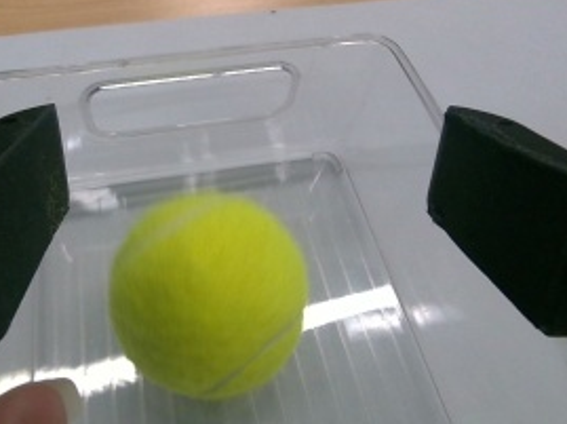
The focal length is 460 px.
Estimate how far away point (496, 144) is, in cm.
8.2
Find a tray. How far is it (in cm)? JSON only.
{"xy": [296, 123], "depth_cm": 22.2}
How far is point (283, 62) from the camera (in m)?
0.183
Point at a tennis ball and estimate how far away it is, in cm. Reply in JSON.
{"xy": [207, 271], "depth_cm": 13.5}
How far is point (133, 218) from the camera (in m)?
0.212
